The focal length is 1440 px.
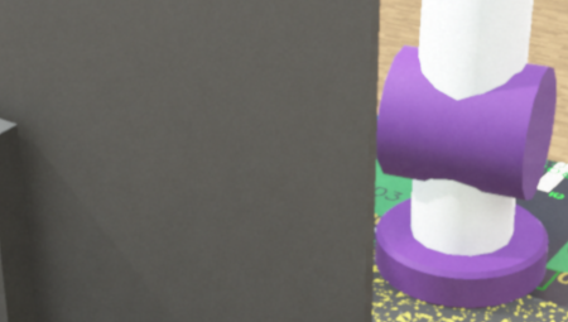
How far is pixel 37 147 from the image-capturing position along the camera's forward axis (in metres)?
0.854

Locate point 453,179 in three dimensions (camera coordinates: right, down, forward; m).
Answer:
(0.135, 0.015, 1.160)

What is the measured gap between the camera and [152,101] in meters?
0.785

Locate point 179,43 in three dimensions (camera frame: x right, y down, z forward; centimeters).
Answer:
(-5.5, -6.2, 75.7)

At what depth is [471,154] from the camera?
44.53 inches

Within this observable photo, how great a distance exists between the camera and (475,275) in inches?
45.98

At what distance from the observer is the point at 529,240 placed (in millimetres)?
1213

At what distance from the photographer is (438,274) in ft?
3.844

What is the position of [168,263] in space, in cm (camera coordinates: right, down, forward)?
(-6.7, 5.9, 82.9)

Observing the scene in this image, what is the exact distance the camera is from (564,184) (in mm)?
1373

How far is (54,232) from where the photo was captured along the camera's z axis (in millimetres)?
876

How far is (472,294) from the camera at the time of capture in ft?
3.852
